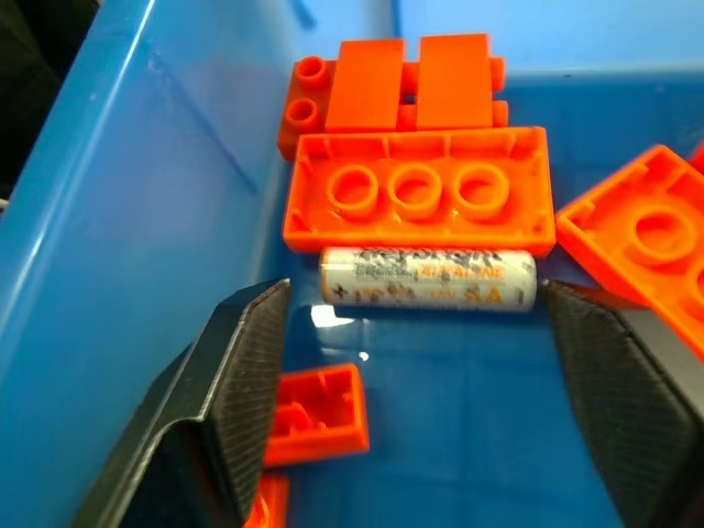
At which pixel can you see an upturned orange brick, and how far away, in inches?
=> (417, 204), 4.4 in
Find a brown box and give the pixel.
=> I'd need a view that shows the brown box, and this one doesn't.
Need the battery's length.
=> About 2.0 in, I think.
